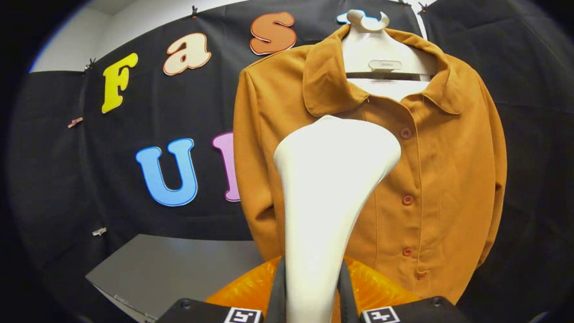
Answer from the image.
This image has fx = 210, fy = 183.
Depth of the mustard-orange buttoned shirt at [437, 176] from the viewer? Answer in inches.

8.9 inches.

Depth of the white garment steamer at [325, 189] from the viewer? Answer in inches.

4.8 inches.

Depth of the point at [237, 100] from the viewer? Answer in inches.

11.1 inches.

